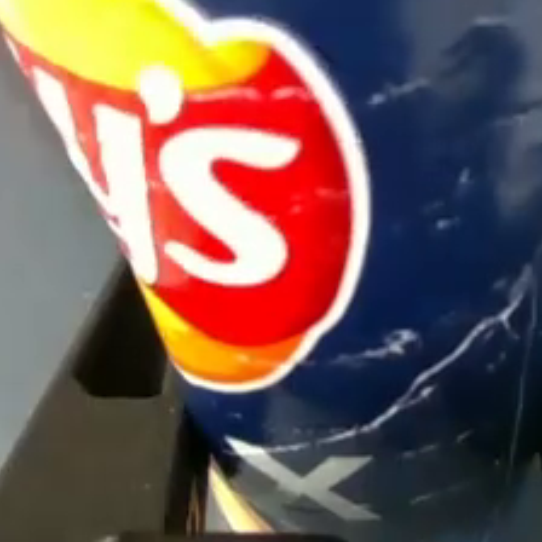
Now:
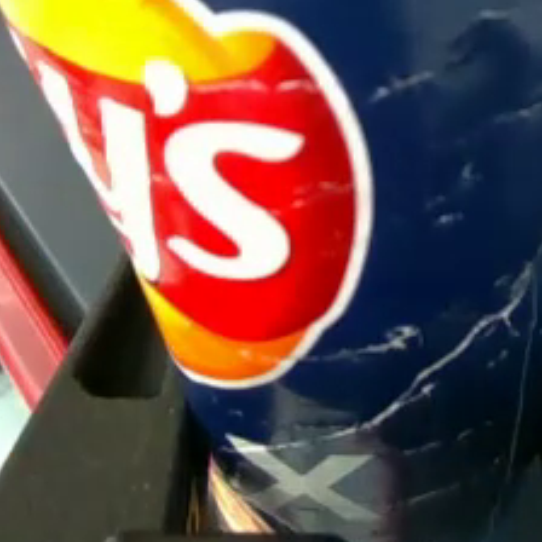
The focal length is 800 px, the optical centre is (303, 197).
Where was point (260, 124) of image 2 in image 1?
moved
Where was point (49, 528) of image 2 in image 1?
on the gripper
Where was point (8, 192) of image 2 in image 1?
out of view
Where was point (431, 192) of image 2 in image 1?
on the gripper
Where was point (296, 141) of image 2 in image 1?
moved
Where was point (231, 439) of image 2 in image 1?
on the gripper
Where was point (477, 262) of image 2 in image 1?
on the gripper
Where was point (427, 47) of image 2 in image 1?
on the gripper
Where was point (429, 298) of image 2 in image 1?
on the gripper
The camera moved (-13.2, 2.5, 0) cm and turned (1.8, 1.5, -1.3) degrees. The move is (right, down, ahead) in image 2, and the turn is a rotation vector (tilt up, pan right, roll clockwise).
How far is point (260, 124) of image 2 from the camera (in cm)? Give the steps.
In image 1: it moved, so can't triangulate
Depth ~ 5.2 cm
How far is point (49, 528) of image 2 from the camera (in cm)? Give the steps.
In image 1: it moves with the camera, so can't triangulate
Depth ~ 7.4 cm
